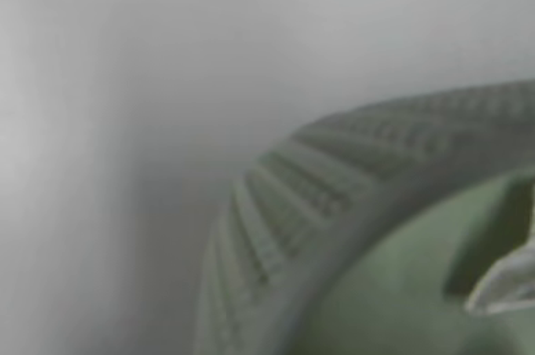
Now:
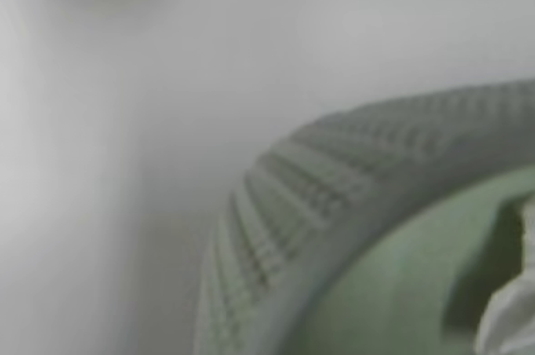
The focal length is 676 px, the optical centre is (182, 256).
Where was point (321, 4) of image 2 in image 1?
out of view
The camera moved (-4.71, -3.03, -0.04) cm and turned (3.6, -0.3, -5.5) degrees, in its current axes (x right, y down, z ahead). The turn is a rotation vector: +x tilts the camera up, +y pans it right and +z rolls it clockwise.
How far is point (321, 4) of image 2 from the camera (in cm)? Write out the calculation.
In image 1: out of view, so can't triangulate
Estimated depth ≈ 20.8 cm
